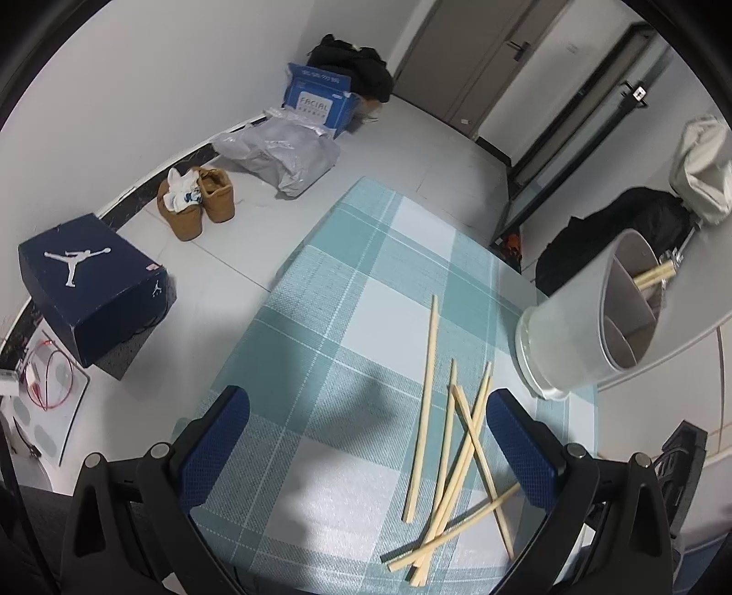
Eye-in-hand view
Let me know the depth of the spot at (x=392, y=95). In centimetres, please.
186.2

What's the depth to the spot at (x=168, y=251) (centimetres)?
59.8

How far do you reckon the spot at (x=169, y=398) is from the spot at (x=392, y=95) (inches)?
99.6

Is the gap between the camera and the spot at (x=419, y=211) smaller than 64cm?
Yes.

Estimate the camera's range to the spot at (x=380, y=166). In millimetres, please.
1134

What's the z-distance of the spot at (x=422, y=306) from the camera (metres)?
0.248

